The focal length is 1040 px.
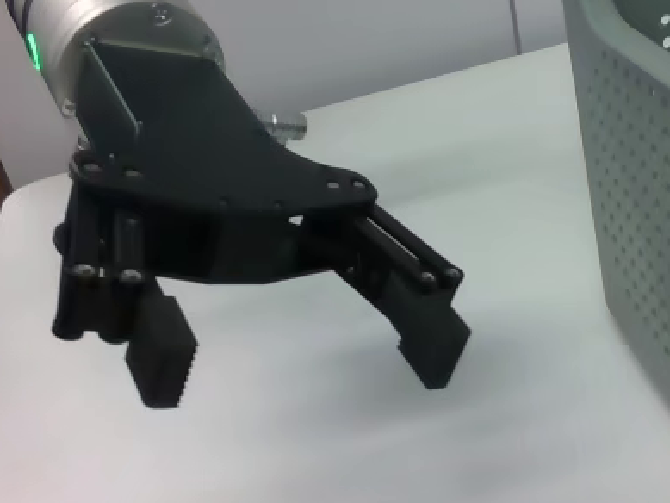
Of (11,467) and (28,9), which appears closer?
(28,9)

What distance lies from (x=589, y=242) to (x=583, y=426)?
0.14 m

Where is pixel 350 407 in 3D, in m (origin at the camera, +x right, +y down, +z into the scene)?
(0.007, 0.067, 0.449)

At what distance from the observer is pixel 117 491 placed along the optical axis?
441 millimetres

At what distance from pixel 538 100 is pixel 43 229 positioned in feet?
1.08

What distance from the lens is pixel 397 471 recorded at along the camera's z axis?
408 millimetres

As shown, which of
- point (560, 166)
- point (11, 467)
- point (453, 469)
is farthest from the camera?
point (560, 166)

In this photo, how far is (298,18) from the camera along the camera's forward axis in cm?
75.6

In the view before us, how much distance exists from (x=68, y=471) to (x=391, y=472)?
0.475 ft

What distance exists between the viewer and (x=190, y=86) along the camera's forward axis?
349 mm

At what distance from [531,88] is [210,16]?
233 mm

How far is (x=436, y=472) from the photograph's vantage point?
401 millimetres

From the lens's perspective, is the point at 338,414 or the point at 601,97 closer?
the point at 601,97

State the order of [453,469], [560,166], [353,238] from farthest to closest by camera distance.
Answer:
[560,166] → [453,469] → [353,238]

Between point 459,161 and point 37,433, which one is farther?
point 459,161

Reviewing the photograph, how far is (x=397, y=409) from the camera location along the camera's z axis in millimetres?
440

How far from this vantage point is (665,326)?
0.37m

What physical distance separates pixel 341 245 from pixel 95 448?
19.3 centimetres

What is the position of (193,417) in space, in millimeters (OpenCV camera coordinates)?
(-62, 73, 471)

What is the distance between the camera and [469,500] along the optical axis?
0.39m

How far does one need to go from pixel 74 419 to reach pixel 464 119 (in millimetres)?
323

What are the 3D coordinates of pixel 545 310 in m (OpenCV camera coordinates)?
(0.096, 0.027, 0.475)

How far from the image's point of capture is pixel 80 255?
0.924 ft
